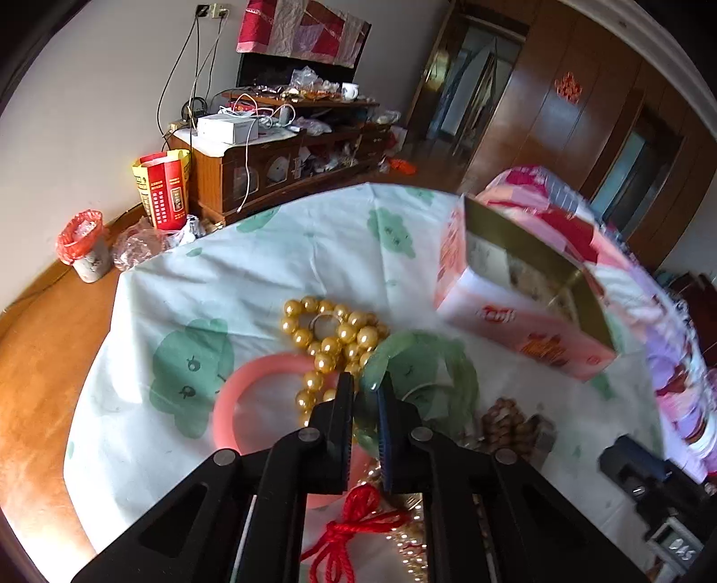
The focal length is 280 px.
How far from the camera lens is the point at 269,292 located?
16.5 cm

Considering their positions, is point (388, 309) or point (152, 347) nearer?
point (152, 347)

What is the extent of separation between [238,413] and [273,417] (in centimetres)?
1.7

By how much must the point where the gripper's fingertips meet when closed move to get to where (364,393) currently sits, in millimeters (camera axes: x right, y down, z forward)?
(2, -1, -21)

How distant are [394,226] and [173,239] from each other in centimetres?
106.2

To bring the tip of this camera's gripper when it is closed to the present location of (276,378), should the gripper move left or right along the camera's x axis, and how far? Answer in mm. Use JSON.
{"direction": "left", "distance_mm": 43}

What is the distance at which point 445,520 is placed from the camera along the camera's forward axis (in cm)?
4.3

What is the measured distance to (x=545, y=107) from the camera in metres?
1.715

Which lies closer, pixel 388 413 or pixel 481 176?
pixel 388 413

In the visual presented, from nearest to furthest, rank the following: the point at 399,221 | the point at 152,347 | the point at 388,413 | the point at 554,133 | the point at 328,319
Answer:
the point at 388,413
the point at 152,347
the point at 328,319
the point at 399,221
the point at 554,133

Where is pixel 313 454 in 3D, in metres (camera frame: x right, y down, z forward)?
(-0.014, 0.041, 0.070)

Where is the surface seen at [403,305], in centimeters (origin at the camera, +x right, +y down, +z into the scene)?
(3.0, -0.3, 20.1)

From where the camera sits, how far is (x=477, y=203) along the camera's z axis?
0.270 m

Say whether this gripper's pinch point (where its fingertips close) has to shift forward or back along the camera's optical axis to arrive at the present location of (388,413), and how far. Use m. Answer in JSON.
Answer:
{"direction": "back", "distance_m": 0.041}

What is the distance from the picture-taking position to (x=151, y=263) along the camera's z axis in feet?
0.518

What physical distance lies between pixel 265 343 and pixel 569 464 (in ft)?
0.779

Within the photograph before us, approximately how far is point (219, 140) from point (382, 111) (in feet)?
3.981

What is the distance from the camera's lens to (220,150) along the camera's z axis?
0.760m

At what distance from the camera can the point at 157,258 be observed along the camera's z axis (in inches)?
6.54

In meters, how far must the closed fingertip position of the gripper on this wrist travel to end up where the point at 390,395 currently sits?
0.032

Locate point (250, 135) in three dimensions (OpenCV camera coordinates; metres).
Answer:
(-0.398, -0.620, 0.785)

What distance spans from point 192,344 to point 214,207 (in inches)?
42.65

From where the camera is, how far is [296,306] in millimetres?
156

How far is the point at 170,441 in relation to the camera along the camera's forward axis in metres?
0.089

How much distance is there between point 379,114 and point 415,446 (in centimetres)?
194.9

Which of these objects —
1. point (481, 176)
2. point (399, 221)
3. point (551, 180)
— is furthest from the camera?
point (481, 176)
